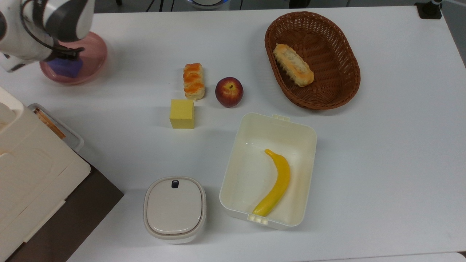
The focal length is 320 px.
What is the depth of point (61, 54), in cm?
84.3
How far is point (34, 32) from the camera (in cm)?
68.7
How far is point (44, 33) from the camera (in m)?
0.737
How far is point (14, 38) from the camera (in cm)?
62.4
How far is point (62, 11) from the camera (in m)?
0.635
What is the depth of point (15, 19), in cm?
62.4
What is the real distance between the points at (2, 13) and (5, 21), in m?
0.015
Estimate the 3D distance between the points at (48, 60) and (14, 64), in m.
0.089
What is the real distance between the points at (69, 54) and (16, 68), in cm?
13.3
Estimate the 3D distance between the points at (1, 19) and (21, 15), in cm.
5.9
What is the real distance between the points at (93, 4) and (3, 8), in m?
0.161
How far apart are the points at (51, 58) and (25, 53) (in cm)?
12.8
